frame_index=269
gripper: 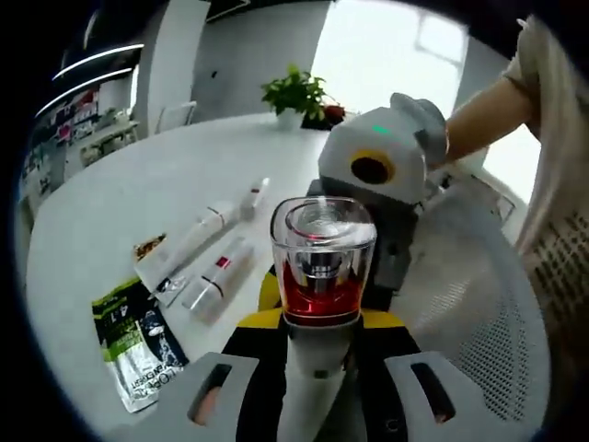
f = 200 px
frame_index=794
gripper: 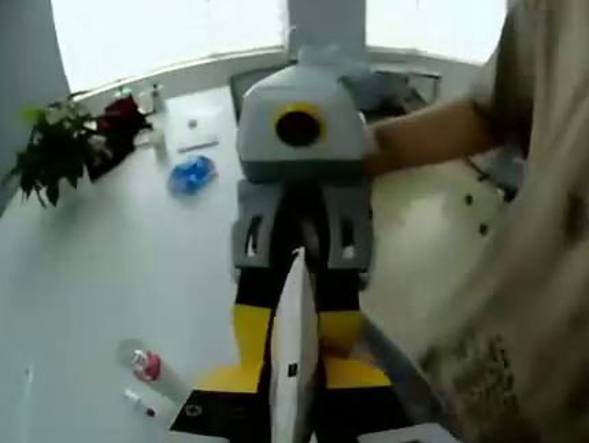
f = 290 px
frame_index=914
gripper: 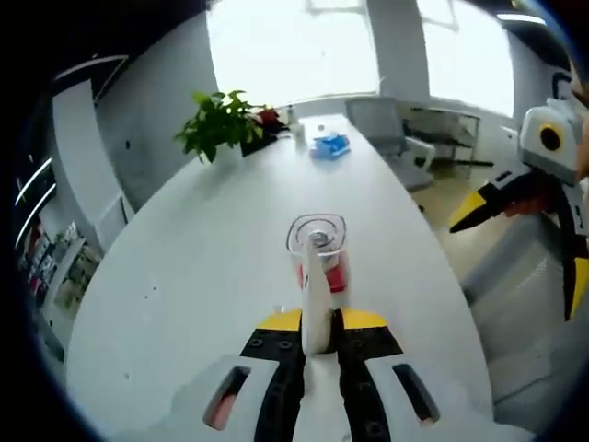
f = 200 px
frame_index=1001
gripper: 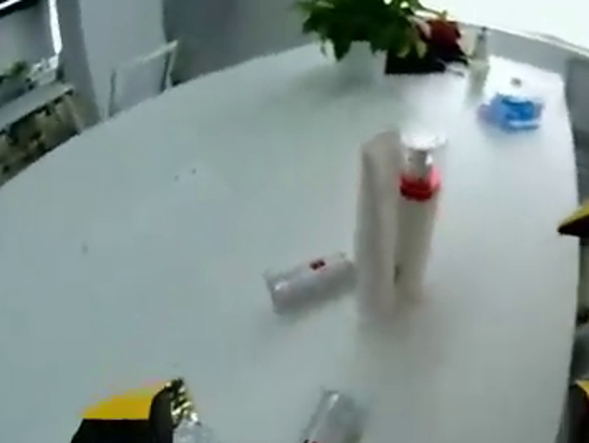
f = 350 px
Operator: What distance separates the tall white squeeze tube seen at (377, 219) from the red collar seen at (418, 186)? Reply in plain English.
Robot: The 3D distance between the tall white squeeze tube seen at (377, 219) and the red collar seen at (418, 186) comes to 2 inches.
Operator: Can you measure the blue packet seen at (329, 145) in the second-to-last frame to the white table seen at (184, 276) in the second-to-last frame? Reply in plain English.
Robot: The distance of the blue packet seen at (329, 145) in the second-to-last frame from the white table seen at (184, 276) in the second-to-last frame is about 22 inches.
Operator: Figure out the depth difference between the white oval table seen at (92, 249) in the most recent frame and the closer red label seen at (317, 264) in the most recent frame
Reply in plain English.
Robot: The range offset of the white oval table seen at (92, 249) in the most recent frame beyond the red label seen at (317, 264) in the most recent frame is 4 inches.
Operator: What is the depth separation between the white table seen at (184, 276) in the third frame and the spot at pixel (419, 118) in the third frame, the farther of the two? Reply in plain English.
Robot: The difference in camera distance, the spot at pixel (419, 118) in the third frame minus the white table seen at (184, 276) in the third frame, is 48 inches.
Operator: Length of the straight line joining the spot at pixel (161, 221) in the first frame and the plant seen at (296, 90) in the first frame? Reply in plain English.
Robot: The direct distance between the spot at pixel (161, 221) in the first frame and the plant seen at (296, 90) in the first frame works out to 35 inches.
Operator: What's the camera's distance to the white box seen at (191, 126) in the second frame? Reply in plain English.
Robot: The white box seen at (191, 126) in the second frame has a depth from the camera of 45 inches.
